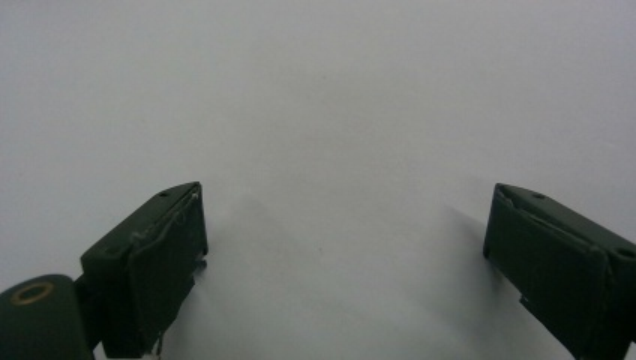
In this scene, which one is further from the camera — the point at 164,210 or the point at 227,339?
the point at 227,339

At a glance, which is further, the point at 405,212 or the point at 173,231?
the point at 405,212

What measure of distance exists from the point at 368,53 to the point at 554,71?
0.079 m

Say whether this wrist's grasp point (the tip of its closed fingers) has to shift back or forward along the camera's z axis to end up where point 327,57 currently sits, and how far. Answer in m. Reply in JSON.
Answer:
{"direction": "forward", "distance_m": 0.027}

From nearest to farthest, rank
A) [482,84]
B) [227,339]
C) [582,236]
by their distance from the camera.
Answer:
[582,236] < [227,339] < [482,84]

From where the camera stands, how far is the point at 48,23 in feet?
0.486

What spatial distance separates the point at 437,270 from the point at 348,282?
0.090ft

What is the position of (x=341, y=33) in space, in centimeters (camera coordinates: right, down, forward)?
(1.1, -6.7, 14.7)

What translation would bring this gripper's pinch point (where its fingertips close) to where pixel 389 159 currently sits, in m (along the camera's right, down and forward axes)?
(0.017, -0.016, 0.004)

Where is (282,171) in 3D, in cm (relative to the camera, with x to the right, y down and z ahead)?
(-1.2, -0.3, 11.4)

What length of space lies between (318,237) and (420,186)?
3.9cm

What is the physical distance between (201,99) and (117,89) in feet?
0.115

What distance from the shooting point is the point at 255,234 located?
0.103 meters

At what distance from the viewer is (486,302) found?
9.5 cm

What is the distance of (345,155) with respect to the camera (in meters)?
0.117

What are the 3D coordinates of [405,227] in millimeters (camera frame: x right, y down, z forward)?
(29, 15, 105)

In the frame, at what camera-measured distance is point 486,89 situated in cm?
13.2

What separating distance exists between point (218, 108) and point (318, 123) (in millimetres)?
40

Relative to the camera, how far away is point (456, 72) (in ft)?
0.447

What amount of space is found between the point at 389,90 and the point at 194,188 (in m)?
0.087

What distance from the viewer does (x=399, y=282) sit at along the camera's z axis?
0.319 ft

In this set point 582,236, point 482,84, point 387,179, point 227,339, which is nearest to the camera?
point 582,236

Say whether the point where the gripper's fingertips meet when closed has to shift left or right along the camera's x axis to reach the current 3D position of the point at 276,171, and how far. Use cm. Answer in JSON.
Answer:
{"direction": "left", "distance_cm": 2.3}

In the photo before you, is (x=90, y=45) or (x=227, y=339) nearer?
(x=227, y=339)

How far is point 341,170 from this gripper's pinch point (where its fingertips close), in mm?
12

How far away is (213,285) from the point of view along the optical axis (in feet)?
0.316

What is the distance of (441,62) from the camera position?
0.139 metres
